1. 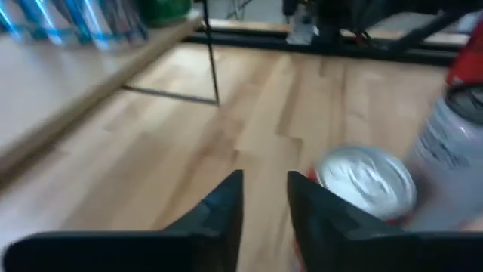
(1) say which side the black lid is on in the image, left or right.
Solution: Right.
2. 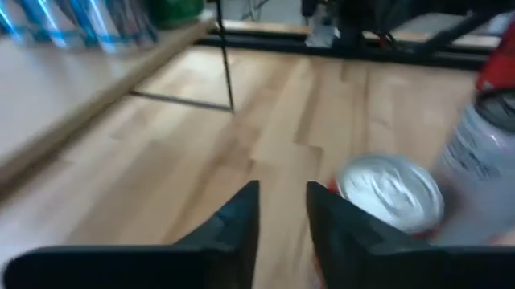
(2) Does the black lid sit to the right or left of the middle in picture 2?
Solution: Right.
